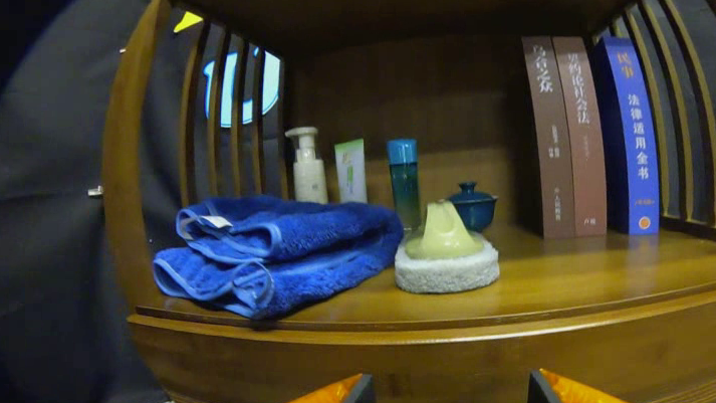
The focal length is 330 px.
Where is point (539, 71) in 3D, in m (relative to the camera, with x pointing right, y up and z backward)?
(0.187, 0.176, -0.301)

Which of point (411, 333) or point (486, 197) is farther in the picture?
point (486, 197)

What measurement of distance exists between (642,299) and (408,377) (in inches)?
5.56

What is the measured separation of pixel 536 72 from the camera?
0.303 meters

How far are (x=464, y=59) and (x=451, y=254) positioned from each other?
0.425 metres

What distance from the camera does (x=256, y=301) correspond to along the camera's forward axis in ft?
0.574

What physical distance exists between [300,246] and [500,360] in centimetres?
15.1

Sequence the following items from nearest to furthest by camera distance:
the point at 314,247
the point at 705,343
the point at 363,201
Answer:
the point at 705,343
the point at 314,247
the point at 363,201

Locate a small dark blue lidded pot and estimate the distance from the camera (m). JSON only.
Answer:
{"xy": [472, 204], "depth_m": 0.367}

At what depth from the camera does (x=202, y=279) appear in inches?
8.74

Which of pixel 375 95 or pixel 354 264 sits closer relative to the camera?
pixel 354 264

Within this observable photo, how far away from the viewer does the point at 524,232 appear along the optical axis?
347mm

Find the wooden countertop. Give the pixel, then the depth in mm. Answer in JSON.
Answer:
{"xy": [604, 271], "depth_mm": 177}

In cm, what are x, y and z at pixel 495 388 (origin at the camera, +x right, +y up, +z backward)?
(6.6, -11.1, -13.3)

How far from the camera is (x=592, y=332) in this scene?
0.388 feet

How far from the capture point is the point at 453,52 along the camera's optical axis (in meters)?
0.484

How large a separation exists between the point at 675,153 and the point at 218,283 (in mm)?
479

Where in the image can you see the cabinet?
(132, 171)

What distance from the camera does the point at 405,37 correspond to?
503 millimetres

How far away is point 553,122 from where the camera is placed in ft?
0.985
